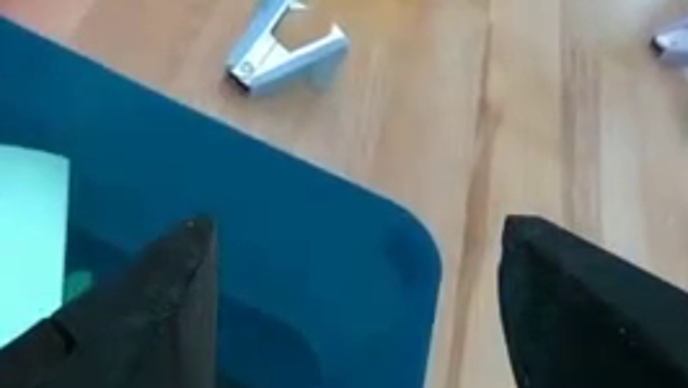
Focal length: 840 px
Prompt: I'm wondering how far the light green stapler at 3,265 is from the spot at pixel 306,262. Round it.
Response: Approximately 4 inches.

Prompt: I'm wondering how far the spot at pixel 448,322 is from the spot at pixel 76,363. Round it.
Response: Approximately 11 inches.

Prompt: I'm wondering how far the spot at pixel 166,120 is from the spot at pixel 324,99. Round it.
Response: Approximately 6 inches.

